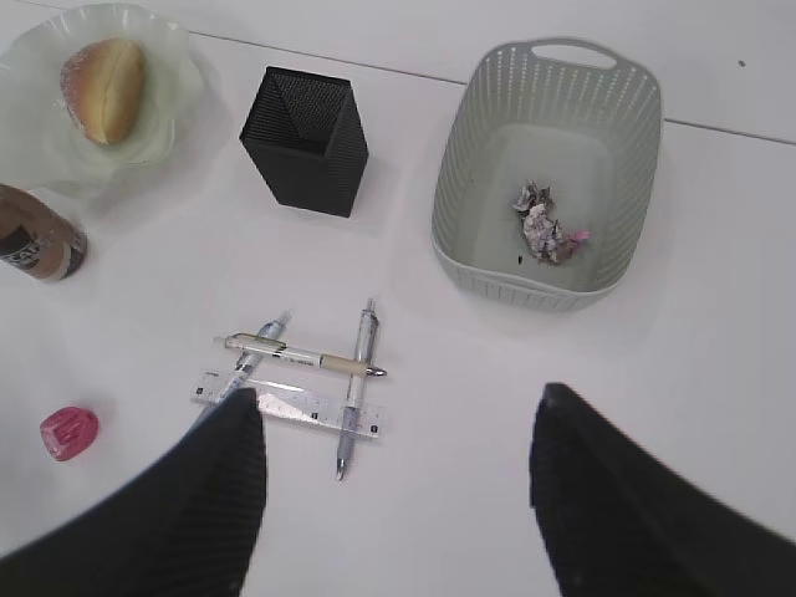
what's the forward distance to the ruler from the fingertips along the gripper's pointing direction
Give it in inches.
12.6
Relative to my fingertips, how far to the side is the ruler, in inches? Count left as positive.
3.2
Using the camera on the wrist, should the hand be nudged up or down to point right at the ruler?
down
